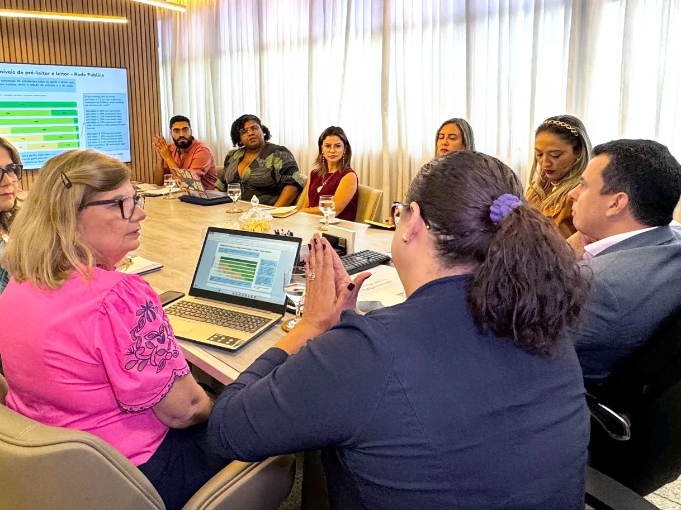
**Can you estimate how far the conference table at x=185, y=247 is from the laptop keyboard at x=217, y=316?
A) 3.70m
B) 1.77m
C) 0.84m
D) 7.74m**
C

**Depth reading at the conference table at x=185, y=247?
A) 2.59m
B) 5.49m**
A

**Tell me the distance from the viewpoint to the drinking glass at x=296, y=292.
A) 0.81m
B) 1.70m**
B

